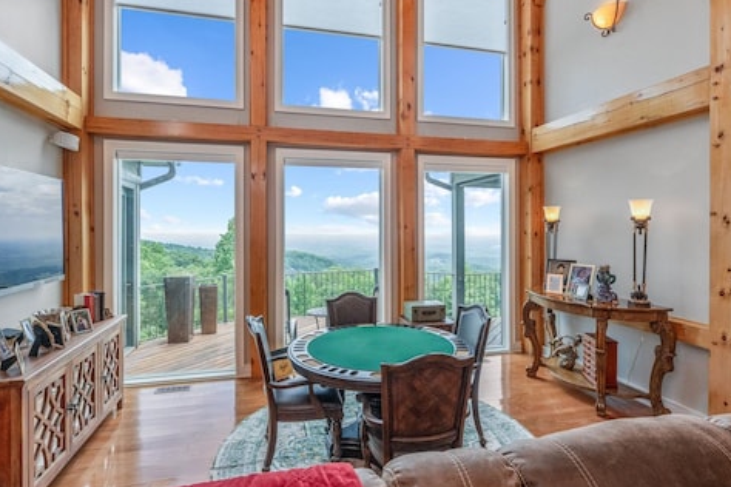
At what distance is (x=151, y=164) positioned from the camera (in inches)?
155

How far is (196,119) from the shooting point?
13.1 ft

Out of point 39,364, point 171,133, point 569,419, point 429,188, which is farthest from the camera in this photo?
point 429,188

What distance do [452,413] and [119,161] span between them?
3750 millimetres

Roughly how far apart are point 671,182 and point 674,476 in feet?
10.4

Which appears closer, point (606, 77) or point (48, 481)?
point (48, 481)

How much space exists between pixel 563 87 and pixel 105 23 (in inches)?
186

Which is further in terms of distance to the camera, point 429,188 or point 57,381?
point 429,188

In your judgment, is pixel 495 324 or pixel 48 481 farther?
pixel 495 324

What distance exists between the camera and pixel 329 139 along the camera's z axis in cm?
425

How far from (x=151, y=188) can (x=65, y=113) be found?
35.6 inches

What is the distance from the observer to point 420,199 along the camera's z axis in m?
4.61

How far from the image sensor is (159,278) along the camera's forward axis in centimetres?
410

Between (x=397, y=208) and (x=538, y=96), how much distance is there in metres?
2.19

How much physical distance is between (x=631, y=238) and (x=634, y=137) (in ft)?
3.04

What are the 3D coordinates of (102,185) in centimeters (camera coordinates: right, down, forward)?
(-249, -55, 385)

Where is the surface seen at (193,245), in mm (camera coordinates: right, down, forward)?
(-1719, 16, 4084)

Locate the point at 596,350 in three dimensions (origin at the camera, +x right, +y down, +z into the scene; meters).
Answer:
(1.94, 0.90, 3.47)

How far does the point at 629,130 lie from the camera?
368cm

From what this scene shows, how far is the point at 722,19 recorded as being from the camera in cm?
281

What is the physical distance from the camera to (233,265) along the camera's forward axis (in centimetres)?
418

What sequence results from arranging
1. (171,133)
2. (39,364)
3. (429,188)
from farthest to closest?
(429,188), (171,133), (39,364)

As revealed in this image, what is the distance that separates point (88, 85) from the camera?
12.3 feet
